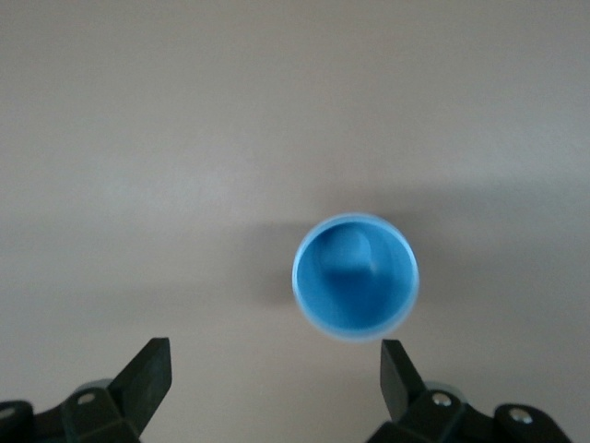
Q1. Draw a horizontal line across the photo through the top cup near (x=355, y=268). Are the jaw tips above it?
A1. no

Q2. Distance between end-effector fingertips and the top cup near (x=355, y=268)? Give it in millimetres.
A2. 177 millimetres

